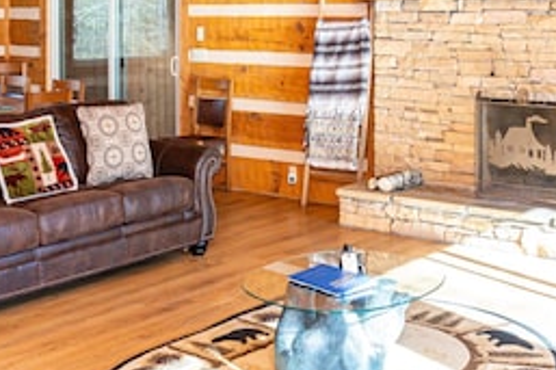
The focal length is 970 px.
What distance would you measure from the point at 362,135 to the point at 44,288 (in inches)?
116

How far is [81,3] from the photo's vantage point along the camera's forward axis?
943 cm

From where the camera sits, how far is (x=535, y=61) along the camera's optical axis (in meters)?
6.35

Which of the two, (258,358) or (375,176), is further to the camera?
(375,176)

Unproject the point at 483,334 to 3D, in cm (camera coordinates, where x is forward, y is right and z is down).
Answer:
(466, 97, 70)

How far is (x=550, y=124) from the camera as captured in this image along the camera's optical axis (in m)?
6.28

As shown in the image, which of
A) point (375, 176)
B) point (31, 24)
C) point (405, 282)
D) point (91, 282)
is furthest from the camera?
point (31, 24)

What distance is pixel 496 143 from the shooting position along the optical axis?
6562mm

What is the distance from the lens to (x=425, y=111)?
694cm

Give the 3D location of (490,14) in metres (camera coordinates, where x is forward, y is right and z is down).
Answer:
(6.51, 1.44, -1.16)

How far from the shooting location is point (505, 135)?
21.3 feet

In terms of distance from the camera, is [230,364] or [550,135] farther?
[550,135]

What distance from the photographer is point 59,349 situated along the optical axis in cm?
452

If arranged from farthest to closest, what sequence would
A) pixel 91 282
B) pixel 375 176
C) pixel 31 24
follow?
pixel 31 24
pixel 375 176
pixel 91 282

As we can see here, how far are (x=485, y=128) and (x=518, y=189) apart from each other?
0.46 metres

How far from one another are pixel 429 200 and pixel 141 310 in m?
2.33

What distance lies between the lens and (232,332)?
470cm

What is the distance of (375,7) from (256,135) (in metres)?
1.69

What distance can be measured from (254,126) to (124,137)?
7.66 ft

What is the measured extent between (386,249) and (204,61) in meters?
2.97

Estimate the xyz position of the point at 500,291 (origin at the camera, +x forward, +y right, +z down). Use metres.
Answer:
(5.39, 1.22, 0.57)

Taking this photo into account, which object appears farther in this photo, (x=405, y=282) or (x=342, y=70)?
(x=342, y=70)

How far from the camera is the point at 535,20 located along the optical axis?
630 cm
